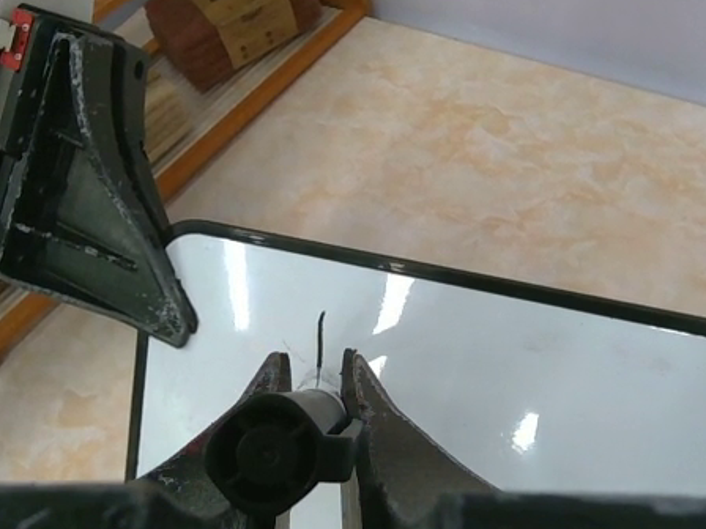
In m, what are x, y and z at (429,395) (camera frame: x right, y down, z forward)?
(0.027, 0.047, 0.220)

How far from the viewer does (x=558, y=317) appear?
0.663 feet

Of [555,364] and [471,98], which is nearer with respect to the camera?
[555,364]

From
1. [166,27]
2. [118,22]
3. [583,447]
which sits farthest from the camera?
[118,22]

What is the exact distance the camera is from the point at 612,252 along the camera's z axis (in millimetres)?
438

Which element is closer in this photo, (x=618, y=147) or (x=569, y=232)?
(x=569, y=232)

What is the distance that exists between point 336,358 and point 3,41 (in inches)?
6.14

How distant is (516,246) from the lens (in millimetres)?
455

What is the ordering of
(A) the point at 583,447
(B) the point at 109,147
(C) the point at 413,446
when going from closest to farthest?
(C) the point at 413,446
(A) the point at 583,447
(B) the point at 109,147

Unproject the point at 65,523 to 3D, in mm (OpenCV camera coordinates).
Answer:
(-16, 14, 32)

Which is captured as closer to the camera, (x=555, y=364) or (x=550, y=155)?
(x=555, y=364)

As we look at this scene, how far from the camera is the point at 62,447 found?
0.424 metres

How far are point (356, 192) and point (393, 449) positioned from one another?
0.429 m

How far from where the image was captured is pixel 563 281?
0.432 metres

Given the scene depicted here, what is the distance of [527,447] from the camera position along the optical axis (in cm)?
21.0

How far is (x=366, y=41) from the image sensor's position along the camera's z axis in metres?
0.624

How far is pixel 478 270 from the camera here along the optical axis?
0.449 metres

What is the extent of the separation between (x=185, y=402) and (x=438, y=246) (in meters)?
0.266

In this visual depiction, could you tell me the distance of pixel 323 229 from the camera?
1.632 feet

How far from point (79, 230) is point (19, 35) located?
0.227 feet

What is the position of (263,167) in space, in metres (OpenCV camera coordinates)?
(-0.079, -0.085, 0.547)

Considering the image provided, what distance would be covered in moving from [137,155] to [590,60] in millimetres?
444

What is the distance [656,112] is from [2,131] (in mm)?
476
